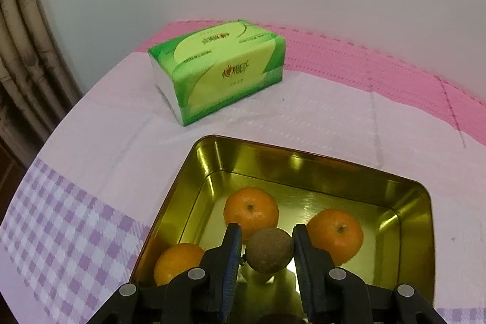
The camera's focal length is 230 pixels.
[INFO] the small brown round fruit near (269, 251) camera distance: 4.2 in
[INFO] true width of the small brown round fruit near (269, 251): 0.9 in
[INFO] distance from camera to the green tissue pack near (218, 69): 7.9 in
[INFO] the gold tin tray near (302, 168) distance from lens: 6.4 in
